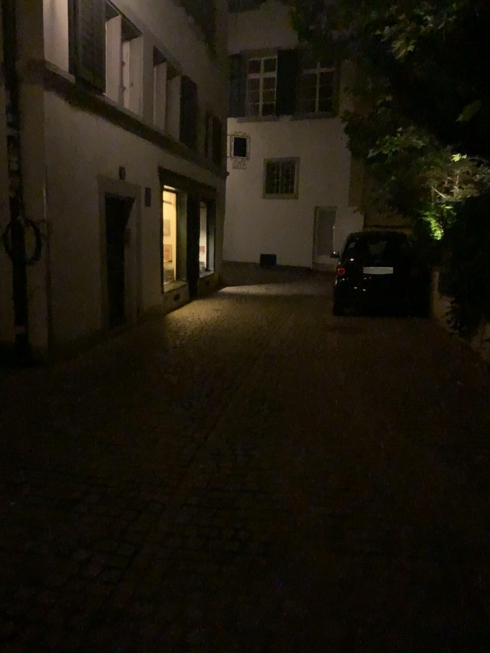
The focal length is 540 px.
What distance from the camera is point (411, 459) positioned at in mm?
3643

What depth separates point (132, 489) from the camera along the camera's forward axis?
10.4ft

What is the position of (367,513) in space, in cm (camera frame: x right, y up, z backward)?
(67, -105, -296)

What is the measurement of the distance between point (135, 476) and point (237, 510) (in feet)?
2.38

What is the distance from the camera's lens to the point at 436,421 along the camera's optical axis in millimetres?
4371

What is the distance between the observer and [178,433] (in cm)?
407

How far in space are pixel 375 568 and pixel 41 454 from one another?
7.35 ft

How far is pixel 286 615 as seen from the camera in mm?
2182

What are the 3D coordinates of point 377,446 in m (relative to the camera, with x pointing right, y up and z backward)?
(0.95, -0.90, -3.86)

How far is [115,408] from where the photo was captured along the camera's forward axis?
4527 mm

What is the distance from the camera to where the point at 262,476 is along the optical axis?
3393 millimetres

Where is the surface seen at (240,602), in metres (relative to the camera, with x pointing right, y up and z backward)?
(-0.02, -1.16, -2.24)

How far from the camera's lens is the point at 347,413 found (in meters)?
4.57

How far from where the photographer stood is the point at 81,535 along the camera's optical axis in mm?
2695
